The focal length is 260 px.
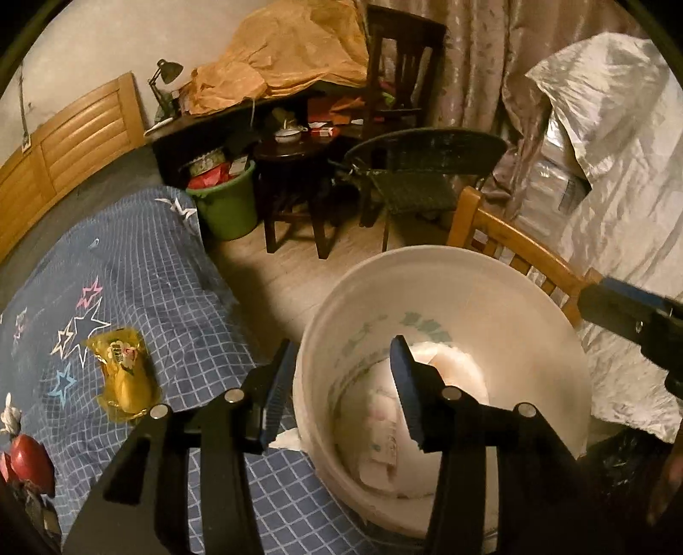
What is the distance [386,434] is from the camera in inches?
10.93

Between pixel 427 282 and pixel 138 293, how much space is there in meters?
0.357

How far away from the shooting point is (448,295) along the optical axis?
0.963 feet

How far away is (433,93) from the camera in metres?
0.914

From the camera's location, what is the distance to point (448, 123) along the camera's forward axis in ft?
2.965

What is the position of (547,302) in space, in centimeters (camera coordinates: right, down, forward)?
(19.7, 1.9, 20.1)

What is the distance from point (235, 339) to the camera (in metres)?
0.246

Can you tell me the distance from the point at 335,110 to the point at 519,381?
4.065 feet

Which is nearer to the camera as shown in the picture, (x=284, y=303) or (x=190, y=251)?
(x=190, y=251)

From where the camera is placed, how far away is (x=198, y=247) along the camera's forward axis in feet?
1.381

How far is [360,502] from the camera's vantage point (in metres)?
0.111

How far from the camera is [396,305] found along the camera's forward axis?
30.4 centimetres

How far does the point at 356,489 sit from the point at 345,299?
0.158 meters

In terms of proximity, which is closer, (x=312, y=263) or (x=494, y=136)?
(x=494, y=136)

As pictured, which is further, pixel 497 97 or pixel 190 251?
pixel 497 97

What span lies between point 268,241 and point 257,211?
23.3 centimetres

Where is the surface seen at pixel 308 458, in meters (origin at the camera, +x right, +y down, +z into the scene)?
(-0.026, 0.129, 0.161)

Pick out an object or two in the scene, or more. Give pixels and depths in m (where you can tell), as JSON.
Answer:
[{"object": "yellow wrapper", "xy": [124, 371]}, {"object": "blue checked bedspread", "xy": [141, 273], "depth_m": 0.294}]
